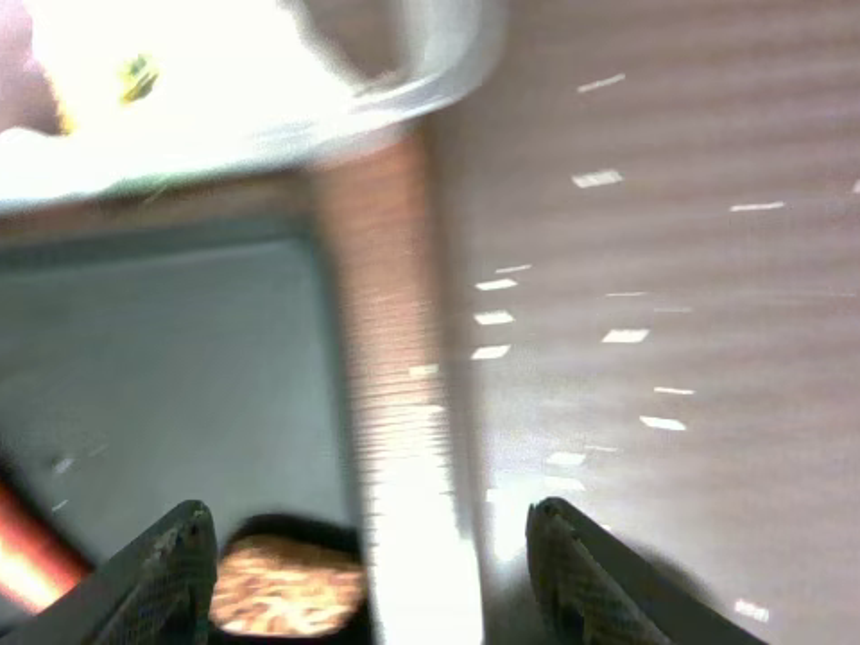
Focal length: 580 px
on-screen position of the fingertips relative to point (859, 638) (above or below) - Above.
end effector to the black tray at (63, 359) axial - 14.4 centimetres.
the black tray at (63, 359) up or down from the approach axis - Down.
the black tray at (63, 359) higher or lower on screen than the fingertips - Higher.
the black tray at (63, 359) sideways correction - Left by 13.1 centimetres.
